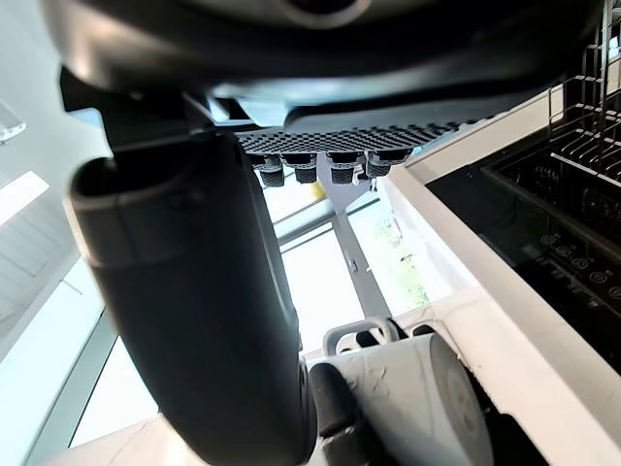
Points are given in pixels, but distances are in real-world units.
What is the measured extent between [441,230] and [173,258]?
430 mm

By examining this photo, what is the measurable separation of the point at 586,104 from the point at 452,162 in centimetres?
21.2

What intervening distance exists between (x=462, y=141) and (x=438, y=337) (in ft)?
1.90

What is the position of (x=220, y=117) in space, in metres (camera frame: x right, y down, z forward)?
(-0.019, -0.025, 0.060)

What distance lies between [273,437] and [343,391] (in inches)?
2.89

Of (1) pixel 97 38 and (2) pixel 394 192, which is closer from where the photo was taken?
(1) pixel 97 38

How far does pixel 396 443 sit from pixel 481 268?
29.2 centimetres

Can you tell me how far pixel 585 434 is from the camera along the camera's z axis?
9.94 inches

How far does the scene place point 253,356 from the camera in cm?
6.3

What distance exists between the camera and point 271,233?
70 mm

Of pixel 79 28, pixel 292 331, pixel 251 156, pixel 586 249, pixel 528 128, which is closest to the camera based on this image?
pixel 79 28

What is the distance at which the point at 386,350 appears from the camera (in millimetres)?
157

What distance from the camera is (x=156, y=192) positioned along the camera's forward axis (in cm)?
4.7

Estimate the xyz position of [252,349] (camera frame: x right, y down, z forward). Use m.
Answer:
(-0.013, 0.023, 0.062)

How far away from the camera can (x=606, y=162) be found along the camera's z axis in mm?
432

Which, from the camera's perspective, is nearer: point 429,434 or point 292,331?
point 292,331

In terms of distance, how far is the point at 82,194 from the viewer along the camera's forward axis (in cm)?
4.6

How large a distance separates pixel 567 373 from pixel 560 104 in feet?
1.78

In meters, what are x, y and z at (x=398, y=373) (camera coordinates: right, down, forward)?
(0.040, 0.066, 0.143)

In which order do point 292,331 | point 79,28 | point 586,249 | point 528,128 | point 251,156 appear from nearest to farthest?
point 79,28 → point 292,331 → point 251,156 → point 586,249 → point 528,128

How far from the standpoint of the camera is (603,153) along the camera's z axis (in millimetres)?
441

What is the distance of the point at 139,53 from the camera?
43 millimetres

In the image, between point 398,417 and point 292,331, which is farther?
point 398,417
